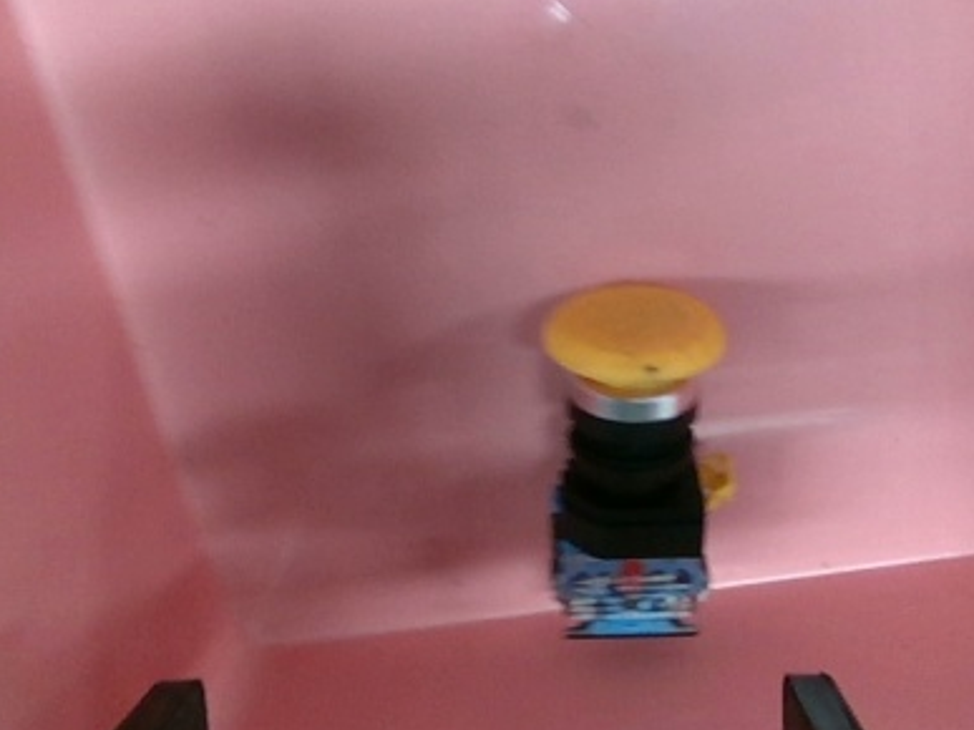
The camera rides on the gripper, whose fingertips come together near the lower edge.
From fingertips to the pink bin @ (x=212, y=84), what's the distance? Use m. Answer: approx. 0.142m
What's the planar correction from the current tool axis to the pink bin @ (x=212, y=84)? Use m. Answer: 0.065m to the left, 0.110m up
